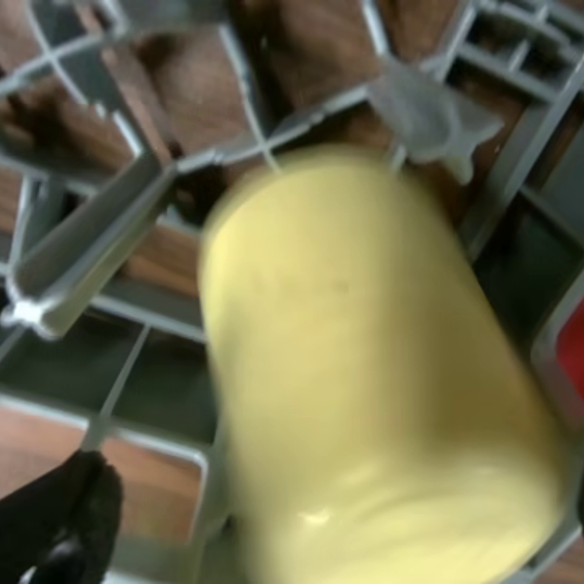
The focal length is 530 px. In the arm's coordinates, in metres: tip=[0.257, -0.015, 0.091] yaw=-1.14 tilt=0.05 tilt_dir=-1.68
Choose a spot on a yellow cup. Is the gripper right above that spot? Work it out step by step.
Yellow cup: pixel (398, 459)
Spot straight below the gripper: (344, 480)
Error right in the image: about 0.008 m
Error up in the image: about 0.016 m
Image right, in the arm's axes = (cos(yaw), sin(yaw)) = (cos(-1.14), sin(-1.14)) = (0.418, -0.909)
Image up, in the arm's axes = (-sin(yaw), cos(yaw)) = (0.909, 0.418)
Move = error right * image right + error up * image up = 0.008 * (0.418, -0.909) + 0.016 * (0.909, 0.418) = (0.018, -0.001) m
Target = tip + move = (0.257, -0.015) + (0.018, -0.001) = (0.275, -0.016) m
Distance to move = sqrt(0.018^2 + (-0.001)^2) = 0.018 m
Lined up (within 0.02 m)? 0.018 < 0.02, so yes
